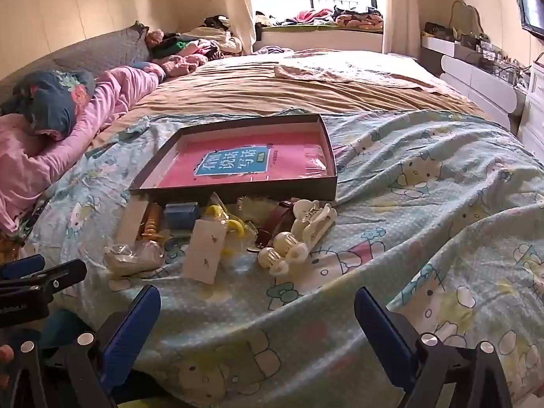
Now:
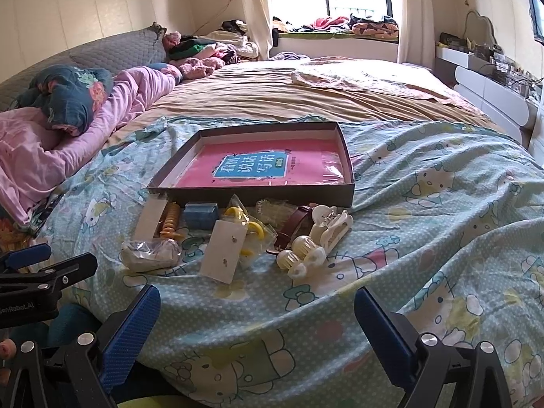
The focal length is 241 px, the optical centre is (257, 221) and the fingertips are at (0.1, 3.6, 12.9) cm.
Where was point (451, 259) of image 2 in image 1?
[440, 251]
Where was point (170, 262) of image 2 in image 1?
[153, 265]
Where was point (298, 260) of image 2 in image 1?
[279, 258]
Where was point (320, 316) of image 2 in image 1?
[304, 314]
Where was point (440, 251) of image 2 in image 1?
[428, 242]
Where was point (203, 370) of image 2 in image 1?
[190, 372]
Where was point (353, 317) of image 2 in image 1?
[344, 316]
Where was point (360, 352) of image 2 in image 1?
[346, 350]
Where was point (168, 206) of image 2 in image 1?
[150, 207]
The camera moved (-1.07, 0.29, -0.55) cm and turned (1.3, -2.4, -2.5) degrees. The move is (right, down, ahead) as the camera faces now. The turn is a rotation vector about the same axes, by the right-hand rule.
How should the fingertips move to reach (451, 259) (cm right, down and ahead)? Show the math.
Same point in image 1: (440, 251)
Lens distortion: too large to triangulate
Depth: about 19.5 cm
Right of the camera: about 21.1 cm
Down from the camera: about 4.1 cm
From the fingertips = (right, down, depth) - fingertips = (21.1, 4.1, 19.5) - (0.1, 3.6, 12.9) = (21.0, 0.5, 6.6) cm
Between the fingers? no
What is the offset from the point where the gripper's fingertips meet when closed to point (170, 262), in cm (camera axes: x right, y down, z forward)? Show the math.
Same point in image 1: (153, 265)
Lens distortion: small
With the camera's turn undone = (153, 265) rotated by (-1.3, 2.4, 2.5) degrees = (162, 266)
Parallax in x = 162 - 170 = -8 px, too small to triangulate
Depth: about 27.1 cm
Right of the camera: about -10.3 cm
Down from the camera: about 4.9 cm
From the fingertips = (right, down, depth) - fingertips = (-10.3, 4.9, 27.1) - (0.1, 3.6, 12.9) = (-10.4, 1.3, 14.2) cm
Between the fingers? no
